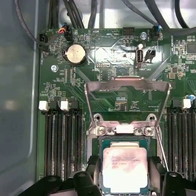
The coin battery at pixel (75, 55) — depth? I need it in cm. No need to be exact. 17 cm
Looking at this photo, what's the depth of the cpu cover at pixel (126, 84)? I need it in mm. 167 mm
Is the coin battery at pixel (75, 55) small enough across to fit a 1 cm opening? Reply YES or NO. NO
